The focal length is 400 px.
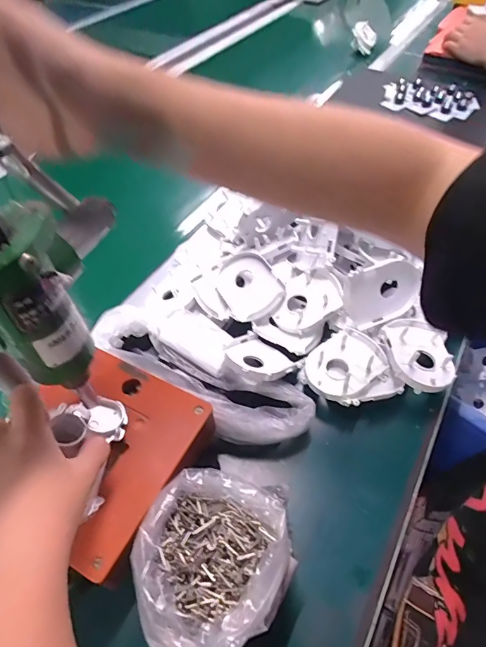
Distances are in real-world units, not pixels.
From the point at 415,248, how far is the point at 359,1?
1577 mm

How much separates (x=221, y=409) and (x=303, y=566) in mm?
150

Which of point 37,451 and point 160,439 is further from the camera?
point 160,439

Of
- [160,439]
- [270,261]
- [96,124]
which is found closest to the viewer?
[96,124]

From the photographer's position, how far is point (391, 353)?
423 millimetres

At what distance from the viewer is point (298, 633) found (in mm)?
311

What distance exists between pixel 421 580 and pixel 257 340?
0.268 m

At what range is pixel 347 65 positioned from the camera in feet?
3.426

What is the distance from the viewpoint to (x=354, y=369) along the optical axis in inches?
16.62

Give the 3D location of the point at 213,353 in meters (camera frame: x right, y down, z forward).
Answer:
(-0.031, 0.032, 0.435)

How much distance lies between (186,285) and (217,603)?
1.072ft

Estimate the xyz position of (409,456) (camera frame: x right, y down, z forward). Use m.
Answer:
(0.167, 0.134, 0.406)

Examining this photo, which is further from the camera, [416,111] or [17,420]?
[416,111]

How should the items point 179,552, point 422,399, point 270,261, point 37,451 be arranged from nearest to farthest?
point 37,451
point 179,552
point 422,399
point 270,261

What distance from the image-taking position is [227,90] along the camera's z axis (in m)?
0.242

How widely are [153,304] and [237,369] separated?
156mm

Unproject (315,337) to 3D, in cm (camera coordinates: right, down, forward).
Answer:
(8.2, 1.6, 46.1)

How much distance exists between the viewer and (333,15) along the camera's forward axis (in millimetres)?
1407

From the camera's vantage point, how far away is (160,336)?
44.4cm

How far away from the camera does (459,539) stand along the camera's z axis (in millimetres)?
236

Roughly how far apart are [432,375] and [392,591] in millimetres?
195

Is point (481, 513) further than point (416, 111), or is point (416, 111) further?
point (416, 111)

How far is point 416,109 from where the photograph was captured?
813 mm
